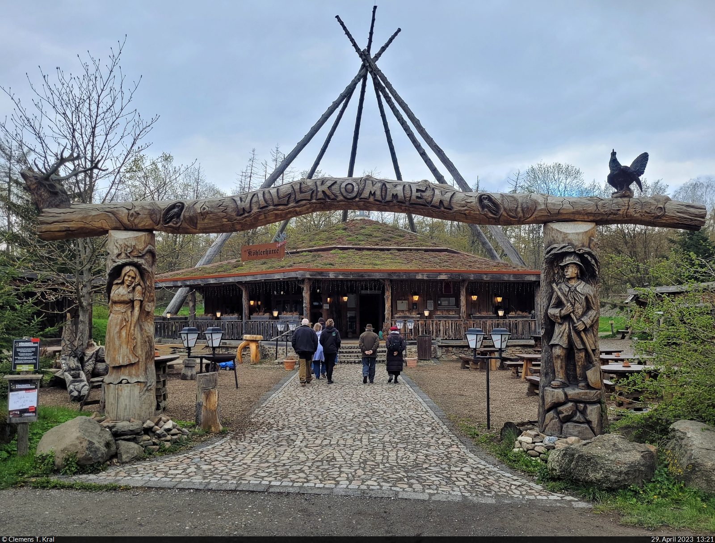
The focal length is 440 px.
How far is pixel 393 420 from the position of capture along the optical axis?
754 cm

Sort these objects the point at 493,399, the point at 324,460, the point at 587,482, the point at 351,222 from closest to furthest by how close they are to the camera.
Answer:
1. the point at 587,482
2. the point at 324,460
3. the point at 493,399
4. the point at 351,222

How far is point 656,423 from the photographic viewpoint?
5.35 meters

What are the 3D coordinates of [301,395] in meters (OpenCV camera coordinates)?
(-1.24, 2.76, 9.86)

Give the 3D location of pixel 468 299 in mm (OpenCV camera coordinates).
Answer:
(5107, 1279, 20391)

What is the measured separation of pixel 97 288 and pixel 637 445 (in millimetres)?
11062

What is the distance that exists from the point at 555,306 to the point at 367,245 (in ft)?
56.8

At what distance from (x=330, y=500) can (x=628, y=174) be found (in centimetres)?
542

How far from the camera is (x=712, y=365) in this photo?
4.56 m

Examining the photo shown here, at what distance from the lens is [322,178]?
6238mm

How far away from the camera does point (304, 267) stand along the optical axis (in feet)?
60.7

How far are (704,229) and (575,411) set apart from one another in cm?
2980

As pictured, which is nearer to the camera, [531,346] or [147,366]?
[147,366]

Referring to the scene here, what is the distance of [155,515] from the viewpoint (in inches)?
151

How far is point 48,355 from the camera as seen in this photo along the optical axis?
11.9 metres

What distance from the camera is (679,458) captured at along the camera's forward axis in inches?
174

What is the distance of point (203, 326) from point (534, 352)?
45.7ft

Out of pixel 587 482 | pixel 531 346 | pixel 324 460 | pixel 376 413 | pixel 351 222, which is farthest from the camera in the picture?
pixel 351 222

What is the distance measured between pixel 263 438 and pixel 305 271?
10388mm

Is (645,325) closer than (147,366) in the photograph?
Yes

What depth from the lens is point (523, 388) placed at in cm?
1120

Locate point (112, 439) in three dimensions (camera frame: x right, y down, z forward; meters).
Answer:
(-2.97, 2.03, 5.36)

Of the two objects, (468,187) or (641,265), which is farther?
(468,187)
